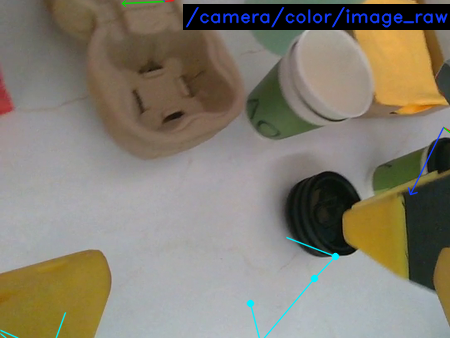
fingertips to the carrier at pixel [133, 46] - 218mm
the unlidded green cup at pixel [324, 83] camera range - 286mm
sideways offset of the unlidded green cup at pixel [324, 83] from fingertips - 48mm to the right
